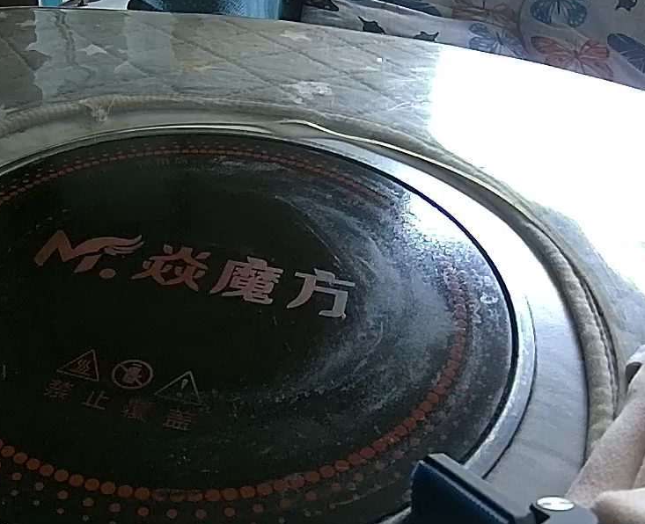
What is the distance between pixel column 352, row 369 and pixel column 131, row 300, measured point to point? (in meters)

0.073

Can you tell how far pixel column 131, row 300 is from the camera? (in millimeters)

202

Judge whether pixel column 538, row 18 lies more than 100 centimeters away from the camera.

Yep.

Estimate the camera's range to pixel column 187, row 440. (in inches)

6.3

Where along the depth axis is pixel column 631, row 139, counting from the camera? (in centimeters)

38.2

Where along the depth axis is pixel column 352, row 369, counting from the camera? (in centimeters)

18.8

